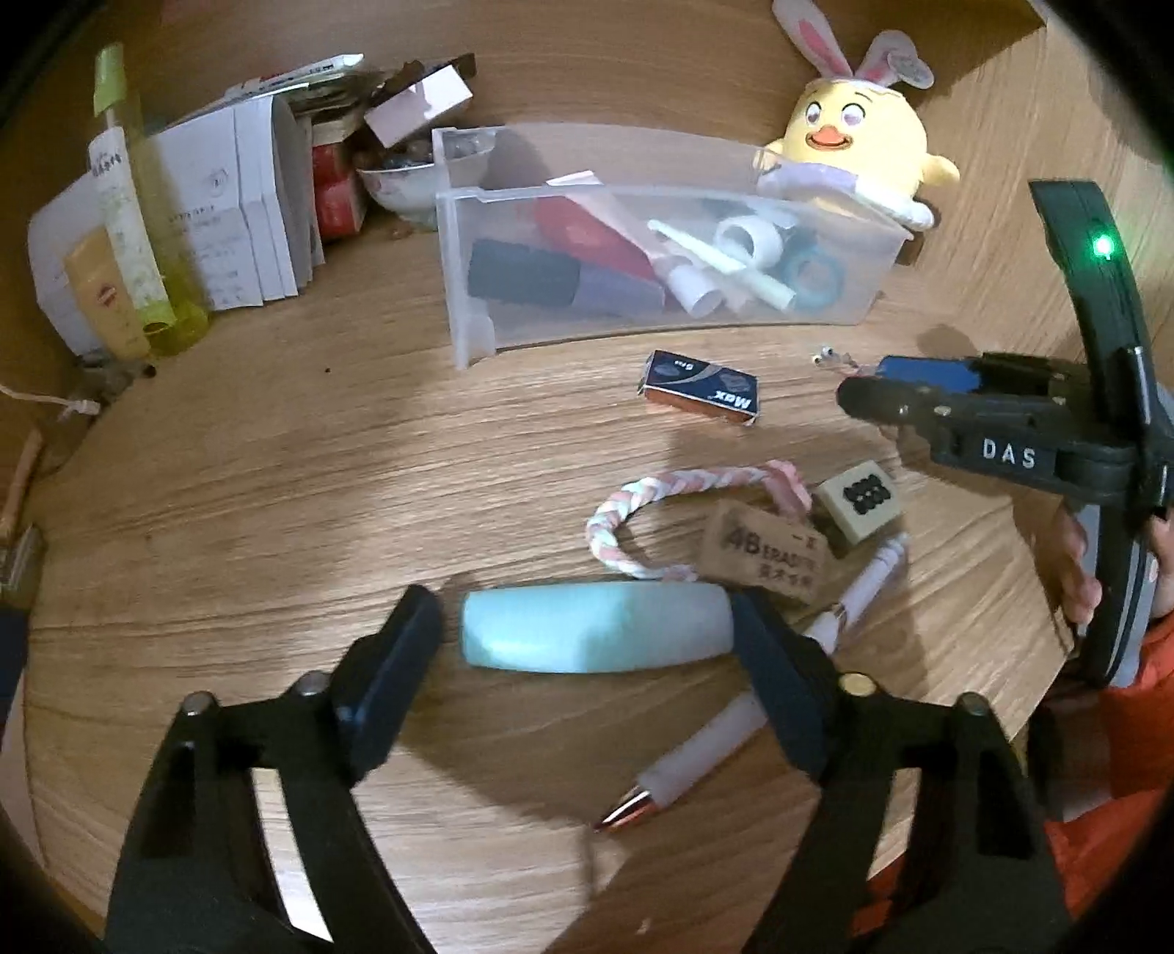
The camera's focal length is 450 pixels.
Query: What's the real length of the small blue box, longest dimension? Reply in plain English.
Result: Based on the photo, the length of the small blue box is estimated at 4.9 centimetres.
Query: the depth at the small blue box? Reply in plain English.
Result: The small blue box lies at roughly 17.8 centimetres from the camera.
